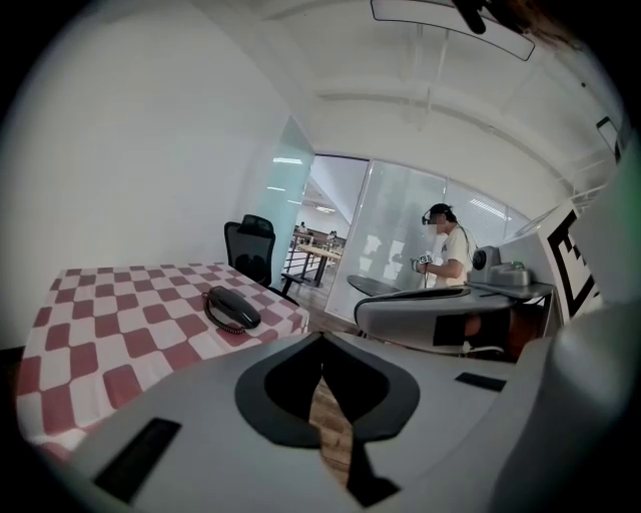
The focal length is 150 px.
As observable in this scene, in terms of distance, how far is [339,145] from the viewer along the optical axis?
1993 millimetres

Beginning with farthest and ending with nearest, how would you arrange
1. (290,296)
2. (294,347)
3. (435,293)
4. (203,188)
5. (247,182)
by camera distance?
(290,296), (247,182), (203,188), (435,293), (294,347)

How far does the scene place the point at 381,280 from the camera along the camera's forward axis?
6.504ft

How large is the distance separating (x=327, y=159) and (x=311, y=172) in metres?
0.349

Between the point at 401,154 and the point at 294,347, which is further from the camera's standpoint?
the point at 401,154

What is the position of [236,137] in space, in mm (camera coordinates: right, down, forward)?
(-749, -1075, 1043)

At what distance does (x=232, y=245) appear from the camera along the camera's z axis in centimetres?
117.8

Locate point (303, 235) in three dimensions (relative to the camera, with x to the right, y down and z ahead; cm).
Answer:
(-35.6, -46.3, 319.8)

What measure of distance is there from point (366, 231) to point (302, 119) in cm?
178.6

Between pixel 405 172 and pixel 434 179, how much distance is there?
0.423 m

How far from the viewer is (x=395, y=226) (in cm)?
189.1

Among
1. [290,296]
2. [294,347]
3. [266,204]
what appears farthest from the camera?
[290,296]

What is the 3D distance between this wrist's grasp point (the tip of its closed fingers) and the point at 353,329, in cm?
212.1

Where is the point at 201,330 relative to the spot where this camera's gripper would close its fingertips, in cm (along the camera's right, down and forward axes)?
(-30.5, 12.8, 19.0)

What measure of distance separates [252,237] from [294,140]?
143.2 cm

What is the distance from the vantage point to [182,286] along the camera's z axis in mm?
432

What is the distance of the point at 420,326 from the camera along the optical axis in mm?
77

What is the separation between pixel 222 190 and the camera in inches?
45.89

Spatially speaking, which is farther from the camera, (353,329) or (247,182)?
(353,329)

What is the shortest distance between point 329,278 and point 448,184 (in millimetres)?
2788

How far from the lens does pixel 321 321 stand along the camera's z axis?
1.982 metres

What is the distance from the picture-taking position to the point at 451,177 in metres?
1.546

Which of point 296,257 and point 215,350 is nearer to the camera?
point 215,350

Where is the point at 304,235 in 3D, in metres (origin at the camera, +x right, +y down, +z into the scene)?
(-0.336, -0.465, 3.216)

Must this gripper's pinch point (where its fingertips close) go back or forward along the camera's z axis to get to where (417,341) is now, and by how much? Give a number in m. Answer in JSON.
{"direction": "back", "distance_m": 0.032}

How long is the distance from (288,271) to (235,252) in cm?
216.1

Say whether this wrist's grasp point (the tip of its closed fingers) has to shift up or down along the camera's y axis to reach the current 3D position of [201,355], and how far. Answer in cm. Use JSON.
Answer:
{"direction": "down", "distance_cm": 15.1}
